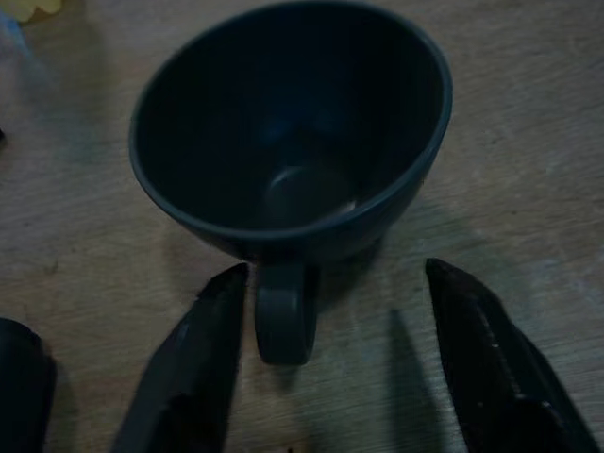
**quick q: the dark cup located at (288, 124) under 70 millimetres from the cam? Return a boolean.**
False

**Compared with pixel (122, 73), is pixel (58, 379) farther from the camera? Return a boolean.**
False

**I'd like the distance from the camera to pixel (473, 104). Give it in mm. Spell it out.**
One hundred eighty-six millimetres

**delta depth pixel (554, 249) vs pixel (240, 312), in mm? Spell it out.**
Forty-nine millimetres

